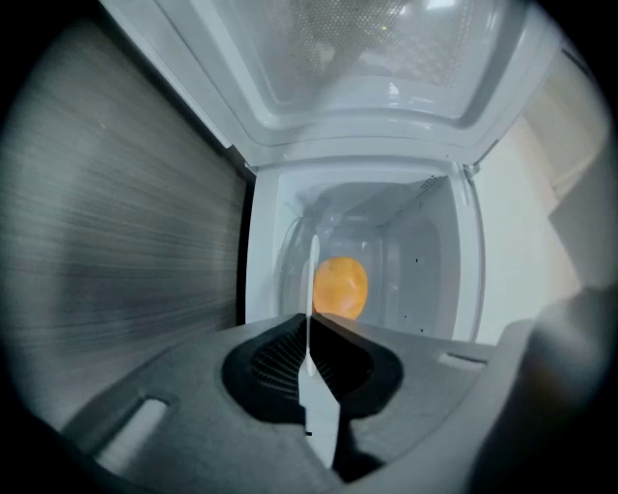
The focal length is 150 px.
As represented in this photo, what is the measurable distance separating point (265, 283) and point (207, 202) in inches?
3.63

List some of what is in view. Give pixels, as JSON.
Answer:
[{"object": "plate", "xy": [311, 290]}, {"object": "orange food", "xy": [340, 287]}]

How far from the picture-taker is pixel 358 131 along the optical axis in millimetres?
98

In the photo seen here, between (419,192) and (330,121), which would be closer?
(330,121)

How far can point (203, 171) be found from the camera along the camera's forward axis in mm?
104

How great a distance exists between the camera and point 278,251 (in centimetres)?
14.5

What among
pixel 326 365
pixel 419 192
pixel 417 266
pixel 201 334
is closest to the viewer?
pixel 326 365

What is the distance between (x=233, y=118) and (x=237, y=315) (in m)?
0.191

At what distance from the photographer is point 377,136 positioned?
9.9 cm

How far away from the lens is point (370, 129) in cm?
9.5

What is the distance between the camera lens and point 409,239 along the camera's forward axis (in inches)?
9.33

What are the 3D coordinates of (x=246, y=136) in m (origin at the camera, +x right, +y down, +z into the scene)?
(-0.054, -0.093, 0.104)

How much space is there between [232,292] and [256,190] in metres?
0.114

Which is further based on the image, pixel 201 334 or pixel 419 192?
pixel 419 192

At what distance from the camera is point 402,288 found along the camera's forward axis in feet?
0.866

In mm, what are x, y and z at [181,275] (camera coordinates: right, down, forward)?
(-97, 25, 89)

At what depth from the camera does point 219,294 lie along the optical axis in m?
0.126

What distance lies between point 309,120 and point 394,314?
37.4 cm
